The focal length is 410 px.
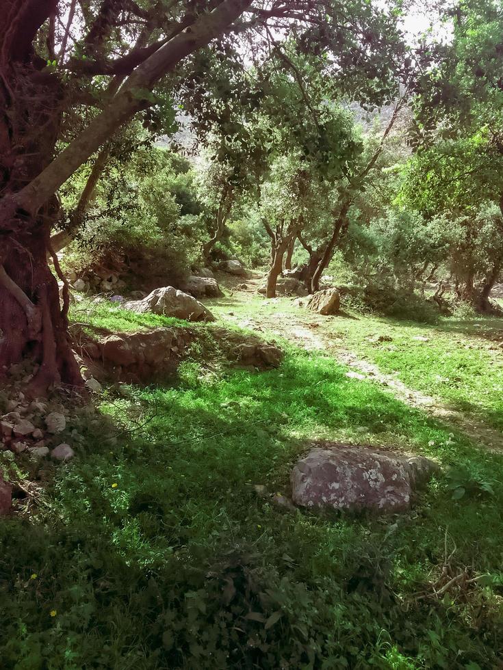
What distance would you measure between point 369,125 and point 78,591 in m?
22.0

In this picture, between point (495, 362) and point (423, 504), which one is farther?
point (495, 362)

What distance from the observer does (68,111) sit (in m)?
5.84

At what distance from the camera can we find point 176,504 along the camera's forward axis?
408cm

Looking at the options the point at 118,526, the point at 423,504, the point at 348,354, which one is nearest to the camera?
the point at 118,526

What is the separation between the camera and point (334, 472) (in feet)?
14.7

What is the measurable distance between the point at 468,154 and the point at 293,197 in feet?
24.7

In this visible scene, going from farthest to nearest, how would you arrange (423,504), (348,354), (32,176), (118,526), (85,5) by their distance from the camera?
(348,354), (85,5), (32,176), (423,504), (118,526)

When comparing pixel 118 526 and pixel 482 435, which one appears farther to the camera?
pixel 482 435

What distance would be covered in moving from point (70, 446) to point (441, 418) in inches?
223

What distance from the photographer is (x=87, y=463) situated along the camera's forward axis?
4.45 m

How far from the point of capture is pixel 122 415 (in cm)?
581

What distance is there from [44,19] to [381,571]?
7644 millimetres

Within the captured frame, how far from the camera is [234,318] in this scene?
13.9 m

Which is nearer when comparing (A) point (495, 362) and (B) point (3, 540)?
(B) point (3, 540)

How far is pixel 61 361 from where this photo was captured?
19.6 feet

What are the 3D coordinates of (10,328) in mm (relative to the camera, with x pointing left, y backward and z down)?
(3282, -5613, -89)

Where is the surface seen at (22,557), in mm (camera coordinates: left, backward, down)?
(1709, -3070, 1660)

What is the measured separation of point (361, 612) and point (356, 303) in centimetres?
1523

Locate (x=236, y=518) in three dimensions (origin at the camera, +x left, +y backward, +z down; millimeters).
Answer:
(147, -4023, 1795)

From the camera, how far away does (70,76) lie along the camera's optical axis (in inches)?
219

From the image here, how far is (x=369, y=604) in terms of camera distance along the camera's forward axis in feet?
9.86

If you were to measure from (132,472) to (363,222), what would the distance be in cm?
2108
